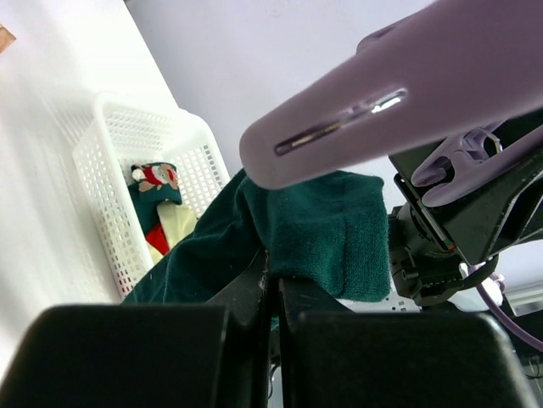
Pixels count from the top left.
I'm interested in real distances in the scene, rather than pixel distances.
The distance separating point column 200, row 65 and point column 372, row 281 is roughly 789 mm.
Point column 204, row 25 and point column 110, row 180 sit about 517 mm from each other.
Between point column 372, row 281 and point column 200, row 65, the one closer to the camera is point column 372, row 281.
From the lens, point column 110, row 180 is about 397 mm away.
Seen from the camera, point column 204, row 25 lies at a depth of 748 mm.
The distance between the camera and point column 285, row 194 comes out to 125 mm.
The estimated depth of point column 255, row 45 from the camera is 737 mm.
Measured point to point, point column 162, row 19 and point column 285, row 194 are 815 mm apart.
